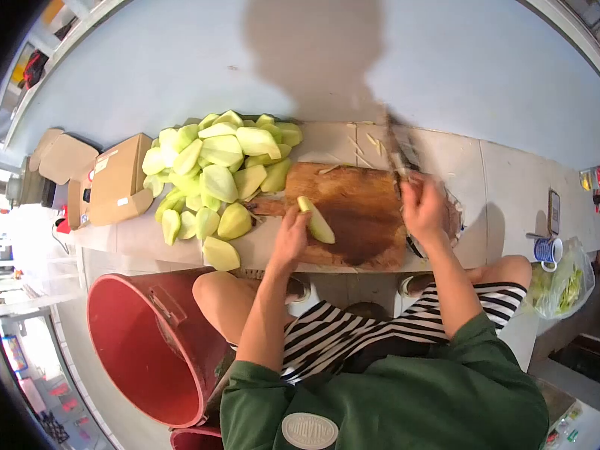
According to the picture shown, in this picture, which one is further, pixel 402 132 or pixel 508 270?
pixel 508 270

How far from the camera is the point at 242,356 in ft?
1.10

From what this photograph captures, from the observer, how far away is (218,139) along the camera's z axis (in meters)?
0.48

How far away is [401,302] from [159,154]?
3.247ft

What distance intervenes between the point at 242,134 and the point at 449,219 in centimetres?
54.5

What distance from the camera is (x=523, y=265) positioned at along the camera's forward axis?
14.34 inches

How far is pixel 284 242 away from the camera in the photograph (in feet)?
1.28

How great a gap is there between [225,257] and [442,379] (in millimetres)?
505

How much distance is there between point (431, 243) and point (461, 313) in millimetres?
150

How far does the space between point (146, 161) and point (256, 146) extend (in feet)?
1.18

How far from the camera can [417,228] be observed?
342 millimetres

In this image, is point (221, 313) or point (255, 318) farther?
point (221, 313)

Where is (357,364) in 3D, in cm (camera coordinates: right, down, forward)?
(10.0, 26.1, 36.1)

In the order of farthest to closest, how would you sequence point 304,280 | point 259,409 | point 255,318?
point 304,280 > point 255,318 > point 259,409

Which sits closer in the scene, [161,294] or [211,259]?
[161,294]

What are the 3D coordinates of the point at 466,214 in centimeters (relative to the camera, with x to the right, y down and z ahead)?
(44.8, -2.9, 50.6)

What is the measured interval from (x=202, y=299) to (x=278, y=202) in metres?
0.28

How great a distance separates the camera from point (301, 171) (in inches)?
20.94

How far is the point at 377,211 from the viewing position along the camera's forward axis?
0.50 meters

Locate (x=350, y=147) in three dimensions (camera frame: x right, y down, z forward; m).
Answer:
(0.126, -0.196, 0.552)

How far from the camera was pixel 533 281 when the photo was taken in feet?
1.76

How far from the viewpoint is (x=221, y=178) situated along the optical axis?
501mm

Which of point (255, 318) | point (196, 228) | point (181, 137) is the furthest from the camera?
point (196, 228)
